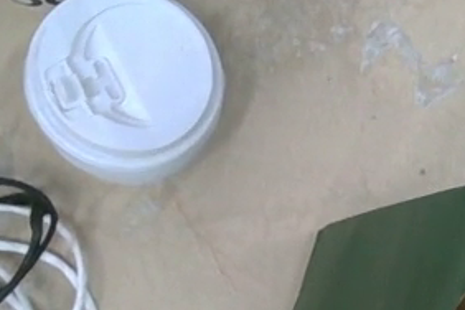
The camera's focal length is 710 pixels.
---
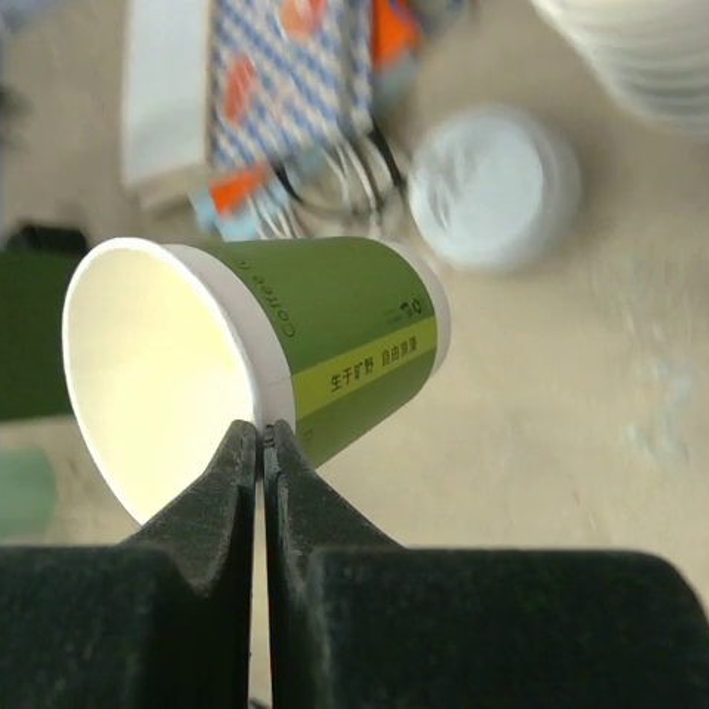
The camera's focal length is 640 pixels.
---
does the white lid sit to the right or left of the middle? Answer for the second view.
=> Right.
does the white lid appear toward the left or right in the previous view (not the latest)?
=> Left.
